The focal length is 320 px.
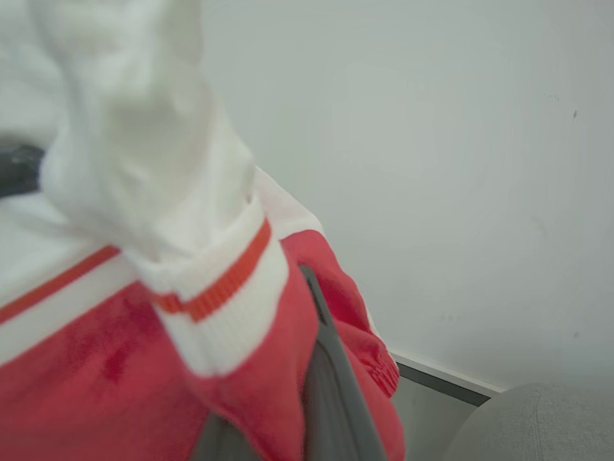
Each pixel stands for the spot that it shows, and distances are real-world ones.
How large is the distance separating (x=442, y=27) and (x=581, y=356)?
578 mm

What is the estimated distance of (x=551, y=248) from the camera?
0.48m

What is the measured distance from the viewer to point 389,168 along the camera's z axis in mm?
563

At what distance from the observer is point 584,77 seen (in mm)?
400

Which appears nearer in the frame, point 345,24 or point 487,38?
point 487,38

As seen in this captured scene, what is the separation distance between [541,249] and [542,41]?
290 millimetres

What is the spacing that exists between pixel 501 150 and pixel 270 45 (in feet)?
1.40

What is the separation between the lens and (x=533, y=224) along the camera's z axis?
0.48 m

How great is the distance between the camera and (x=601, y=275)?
0.46 m

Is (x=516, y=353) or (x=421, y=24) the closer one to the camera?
(x=421, y=24)

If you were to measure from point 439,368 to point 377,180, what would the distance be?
1.407 ft

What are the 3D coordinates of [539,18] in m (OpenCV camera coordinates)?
(0.290, -0.265, 0.401)

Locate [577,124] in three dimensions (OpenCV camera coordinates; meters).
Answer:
(0.355, -0.139, 0.419)

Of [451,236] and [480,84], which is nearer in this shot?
[480,84]

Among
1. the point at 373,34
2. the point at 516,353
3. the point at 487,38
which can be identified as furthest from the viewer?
the point at 516,353

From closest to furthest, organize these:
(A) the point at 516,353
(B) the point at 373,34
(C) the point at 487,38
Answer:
(C) the point at 487,38
(B) the point at 373,34
(A) the point at 516,353

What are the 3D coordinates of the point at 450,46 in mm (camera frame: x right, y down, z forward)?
(201, -258, 458)

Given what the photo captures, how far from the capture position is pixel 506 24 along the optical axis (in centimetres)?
42.0

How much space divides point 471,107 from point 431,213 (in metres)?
0.17

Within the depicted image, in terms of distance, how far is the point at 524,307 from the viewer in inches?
21.17

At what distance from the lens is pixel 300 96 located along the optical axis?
592mm

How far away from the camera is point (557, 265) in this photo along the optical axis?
49.0 cm

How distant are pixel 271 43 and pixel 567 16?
1.422 feet
